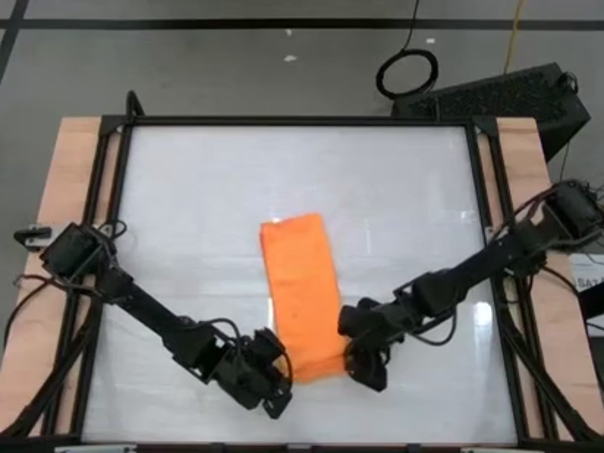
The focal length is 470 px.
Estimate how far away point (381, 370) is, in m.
0.821
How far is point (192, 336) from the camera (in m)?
0.751
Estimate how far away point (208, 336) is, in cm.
76.7
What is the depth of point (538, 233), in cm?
66.0
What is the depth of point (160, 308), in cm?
71.4
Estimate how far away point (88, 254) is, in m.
0.685
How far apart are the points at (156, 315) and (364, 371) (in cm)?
36.2
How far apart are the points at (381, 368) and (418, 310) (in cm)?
12.6
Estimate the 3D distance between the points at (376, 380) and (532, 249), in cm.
34.2
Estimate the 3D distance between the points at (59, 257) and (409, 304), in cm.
54.6
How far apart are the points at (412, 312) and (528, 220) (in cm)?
23.2
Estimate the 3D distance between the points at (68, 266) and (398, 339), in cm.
55.6
